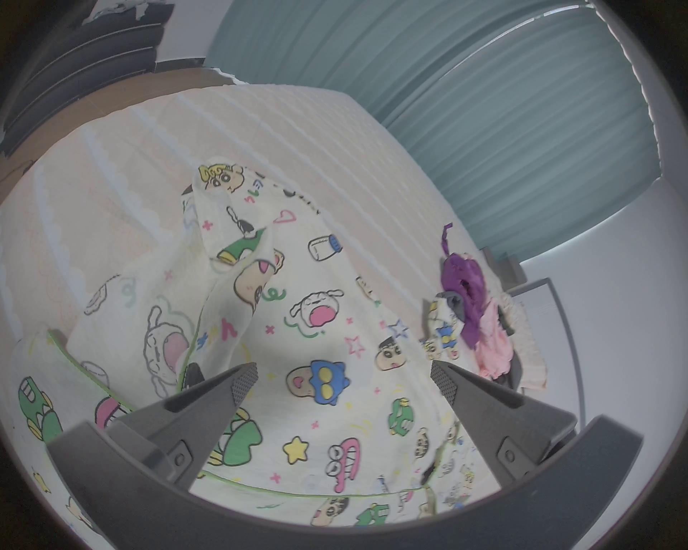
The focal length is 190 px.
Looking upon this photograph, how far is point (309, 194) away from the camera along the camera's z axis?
231mm

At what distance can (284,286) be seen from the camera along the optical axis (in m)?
0.155

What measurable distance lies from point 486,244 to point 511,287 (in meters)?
0.459

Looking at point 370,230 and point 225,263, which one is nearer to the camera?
point 225,263

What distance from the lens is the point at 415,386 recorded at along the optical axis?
19.3cm

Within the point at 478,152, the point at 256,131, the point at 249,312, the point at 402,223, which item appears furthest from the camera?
the point at 478,152

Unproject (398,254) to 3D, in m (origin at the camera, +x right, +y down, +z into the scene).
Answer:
(0.095, -0.035, 0.313)

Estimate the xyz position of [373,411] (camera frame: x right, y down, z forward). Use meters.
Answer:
(0.030, 0.137, 0.160)

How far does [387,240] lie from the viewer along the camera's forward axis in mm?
309

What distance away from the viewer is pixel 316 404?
0.431 feet

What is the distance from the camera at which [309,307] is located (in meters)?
0.167

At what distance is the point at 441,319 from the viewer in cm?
26.3

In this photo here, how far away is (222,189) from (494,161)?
154.8 cm

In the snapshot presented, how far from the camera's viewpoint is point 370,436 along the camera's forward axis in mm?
145

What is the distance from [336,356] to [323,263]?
0.089m

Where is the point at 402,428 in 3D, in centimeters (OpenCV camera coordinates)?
(6.7, 17.4, 16.8)

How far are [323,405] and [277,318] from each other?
0.082 metres

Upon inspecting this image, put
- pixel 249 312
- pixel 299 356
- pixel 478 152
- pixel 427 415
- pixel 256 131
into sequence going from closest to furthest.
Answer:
pixel 249 312, pixel 299 356, pixel 427 415, pixel 256 131, pixel 478 152

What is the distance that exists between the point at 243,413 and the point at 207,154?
0.251m

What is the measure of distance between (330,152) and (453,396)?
391 mm

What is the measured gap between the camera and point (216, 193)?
143mm

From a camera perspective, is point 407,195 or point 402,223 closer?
point 402,223

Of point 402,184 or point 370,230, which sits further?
point 402,184
